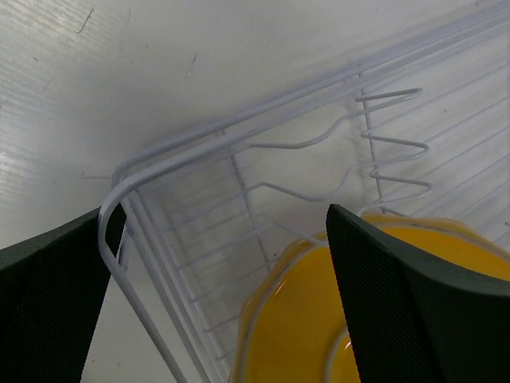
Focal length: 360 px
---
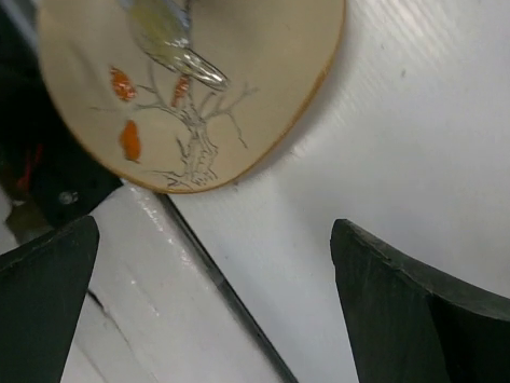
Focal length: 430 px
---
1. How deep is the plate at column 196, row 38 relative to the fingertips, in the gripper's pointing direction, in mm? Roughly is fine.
152
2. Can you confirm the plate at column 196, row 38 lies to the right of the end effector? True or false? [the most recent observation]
False
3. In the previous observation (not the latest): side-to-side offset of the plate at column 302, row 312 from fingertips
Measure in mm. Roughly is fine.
right by 43
